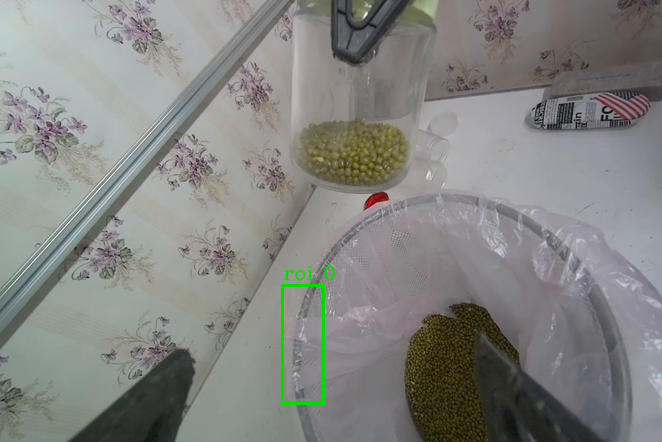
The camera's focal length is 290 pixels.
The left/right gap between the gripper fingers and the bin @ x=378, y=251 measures 48 mm to the right.
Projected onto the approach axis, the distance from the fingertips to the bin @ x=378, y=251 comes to 198 mm.
